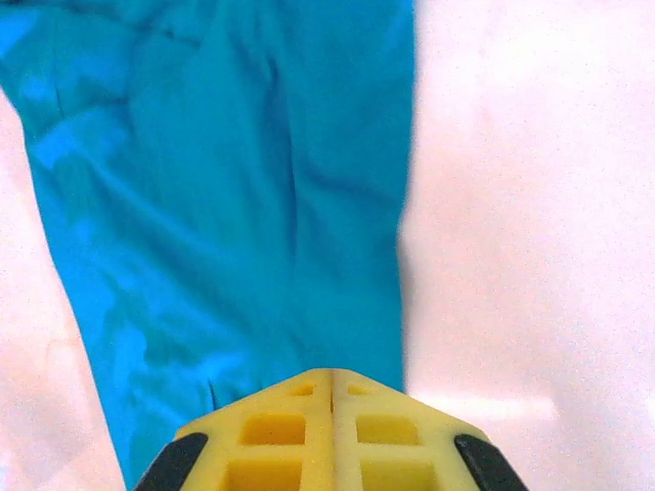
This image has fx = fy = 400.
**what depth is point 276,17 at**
~175 mm.

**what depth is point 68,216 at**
~247 mm.

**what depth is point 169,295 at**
~235 mm.

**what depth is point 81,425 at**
~345 mm.

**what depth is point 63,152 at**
~231 mm.

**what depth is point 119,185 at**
~224 mm.

